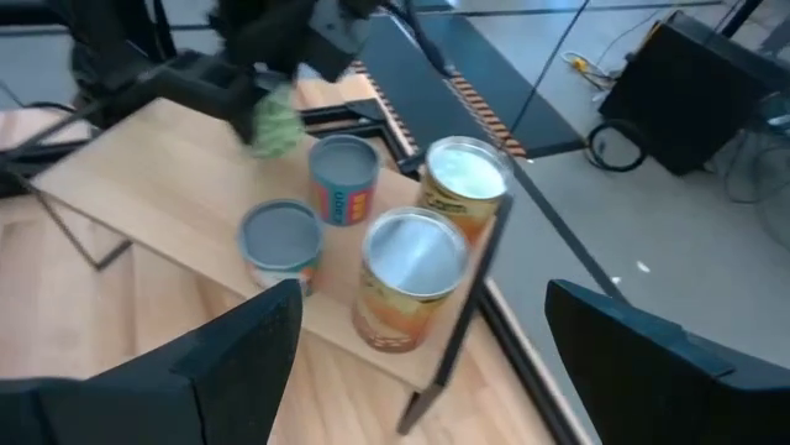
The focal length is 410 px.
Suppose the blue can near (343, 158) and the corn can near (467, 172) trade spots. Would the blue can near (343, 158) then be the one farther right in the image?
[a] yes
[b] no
a

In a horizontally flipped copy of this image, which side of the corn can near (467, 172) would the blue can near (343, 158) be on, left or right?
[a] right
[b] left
a

